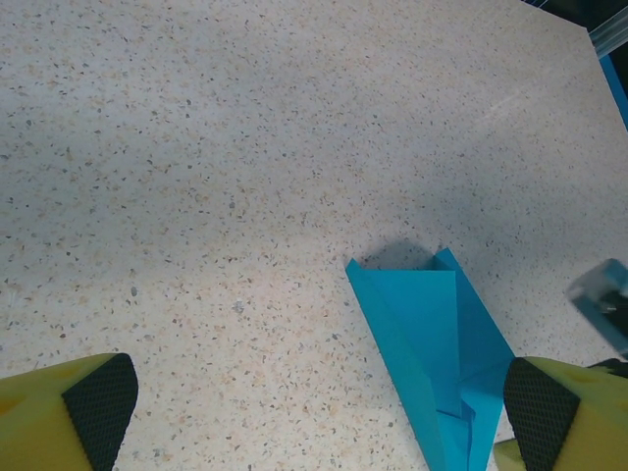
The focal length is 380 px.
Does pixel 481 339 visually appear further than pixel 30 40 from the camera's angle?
Yes

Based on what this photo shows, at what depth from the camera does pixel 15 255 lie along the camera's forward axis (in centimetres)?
20.5

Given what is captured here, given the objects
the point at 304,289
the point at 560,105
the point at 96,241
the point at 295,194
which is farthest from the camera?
the point at 560,105

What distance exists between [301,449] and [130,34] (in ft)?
1.015

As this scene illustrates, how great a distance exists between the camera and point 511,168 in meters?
0.431

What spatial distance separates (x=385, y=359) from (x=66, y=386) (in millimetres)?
241

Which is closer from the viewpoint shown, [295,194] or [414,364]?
[414,364]

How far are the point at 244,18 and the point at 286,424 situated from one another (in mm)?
320

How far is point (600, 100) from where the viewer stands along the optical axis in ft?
1.935

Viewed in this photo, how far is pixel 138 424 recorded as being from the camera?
0.207 m

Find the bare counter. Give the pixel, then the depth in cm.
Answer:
(197, 147), 27.1 cm

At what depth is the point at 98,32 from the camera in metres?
0.264

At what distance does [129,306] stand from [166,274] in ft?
0.092

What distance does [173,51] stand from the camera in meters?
0.285

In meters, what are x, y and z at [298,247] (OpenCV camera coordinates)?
(-0.011, 0.009, 0.282)

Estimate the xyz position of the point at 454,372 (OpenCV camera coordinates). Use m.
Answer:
(0.100, 0.098, 0.271)

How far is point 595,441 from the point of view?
65 mm

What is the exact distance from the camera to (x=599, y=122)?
1.855 ft
